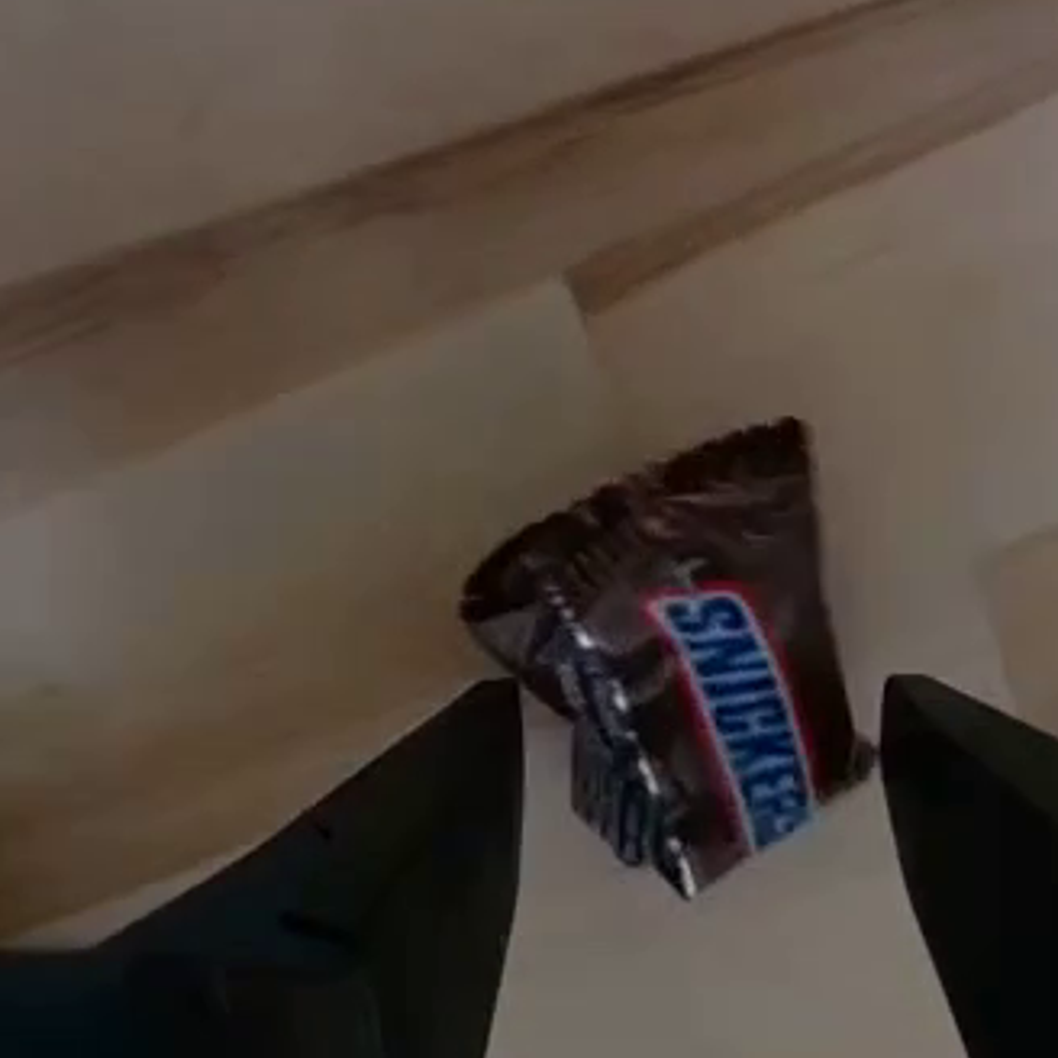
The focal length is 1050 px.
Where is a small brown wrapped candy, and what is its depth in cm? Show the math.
Position in the image: (666, 695)
Edges: (610, 483), (807, 816)
Span in the image = √((807 - 610)² + (816 - 483)²) = 387 px
Physical span ≈ 3.9 cm
Distance from the camera = focal length · physical span / span in the image = 1050 · 3.9 / 387 = 10.6 cm
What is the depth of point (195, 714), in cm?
11.8
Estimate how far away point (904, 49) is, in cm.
9.8
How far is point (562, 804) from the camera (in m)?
0.125
